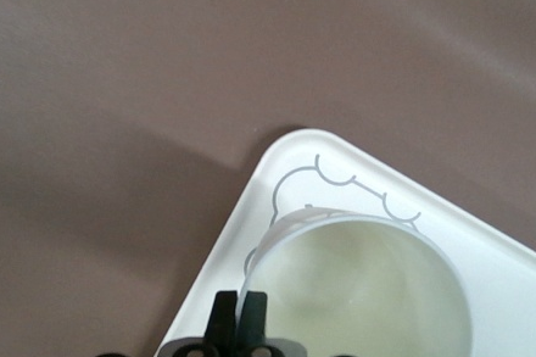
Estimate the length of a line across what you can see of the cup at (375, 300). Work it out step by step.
Actual size ~ 8.2 cm
Endpoints: (247, 263), (471, 329)
Size in the image = sqrt((471 - 247)**2 + (329 - 263)**2) = 234 px
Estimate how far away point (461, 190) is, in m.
0.303
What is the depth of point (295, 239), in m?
0.235
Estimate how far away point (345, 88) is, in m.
0.288
